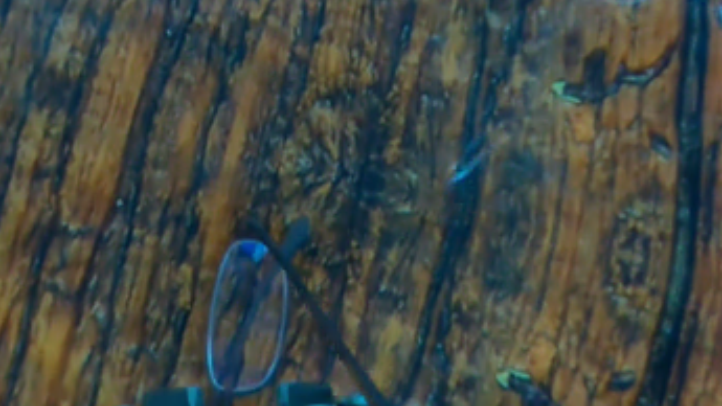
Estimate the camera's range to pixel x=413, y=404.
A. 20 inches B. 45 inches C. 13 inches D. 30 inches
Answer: C
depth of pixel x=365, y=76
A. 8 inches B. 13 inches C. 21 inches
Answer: B
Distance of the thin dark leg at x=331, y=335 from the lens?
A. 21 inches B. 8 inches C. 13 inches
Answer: C
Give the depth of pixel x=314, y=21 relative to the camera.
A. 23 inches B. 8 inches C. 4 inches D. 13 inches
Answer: D
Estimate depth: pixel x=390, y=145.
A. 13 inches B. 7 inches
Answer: A
